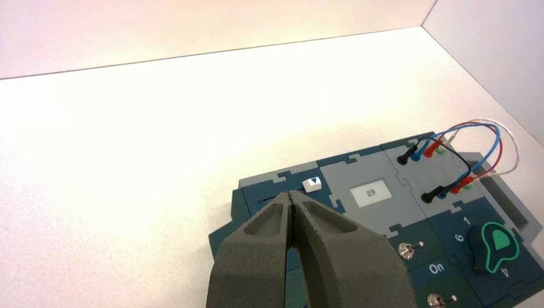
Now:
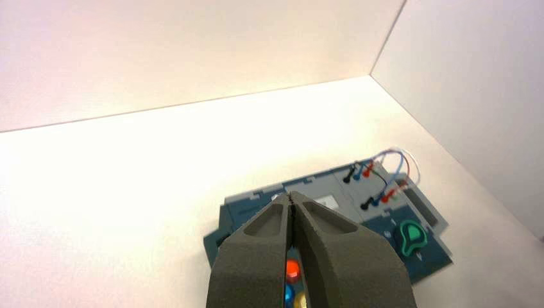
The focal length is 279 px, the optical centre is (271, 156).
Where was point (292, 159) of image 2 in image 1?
[326, 129]
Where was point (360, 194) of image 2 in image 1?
[420, 181]
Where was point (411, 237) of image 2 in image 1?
[497, 246]
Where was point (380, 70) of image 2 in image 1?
[435, 20]
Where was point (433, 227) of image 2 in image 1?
[521, 230]
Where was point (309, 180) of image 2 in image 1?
[353, 159]
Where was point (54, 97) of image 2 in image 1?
[27, 42]
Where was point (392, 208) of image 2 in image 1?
[464, 201]
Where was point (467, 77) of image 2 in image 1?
out of view
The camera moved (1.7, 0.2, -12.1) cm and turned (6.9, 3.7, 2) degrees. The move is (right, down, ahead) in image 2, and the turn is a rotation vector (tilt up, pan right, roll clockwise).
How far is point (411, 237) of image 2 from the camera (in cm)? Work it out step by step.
Same point in image 1: (497, 246)
Lens distortion: small
Corrected for the turn = (497, 246) rotated by (-6.9, -3.7, -2) degrees = (481, 271)
Parallax in x = 481 - 411 = 70 px
Pixels from centre = 481 - 271 = 210 px
Depth = (focal length × move right - pixels from centre × move ahead) / parallax = (279 × 1.7 - 210 × (-12.1)) / 70 = (474.3 - (-2541)) / 70 = 3015.3 / 70 = 43.1 cm
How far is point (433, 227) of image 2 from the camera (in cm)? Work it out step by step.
Same point in image 1: (521, 230)
Lens distortion: small
Corrected for the turn = (521, 230) rotated by (-6.9, -3.7, -2) degrees = (502, 254)
Parallax in x = 502 - 433 = 69 px
Pixels from centre = 502 - 271 = 231 px
Depth = (focal length × move right - pixels from centre × move ahead) / parallax = (279 × 1.7 - 231 × (-12.1)) / 69 = (474.3 - (-2795.1)) / 69 = 3269.4 / 69 = 47.4 cm
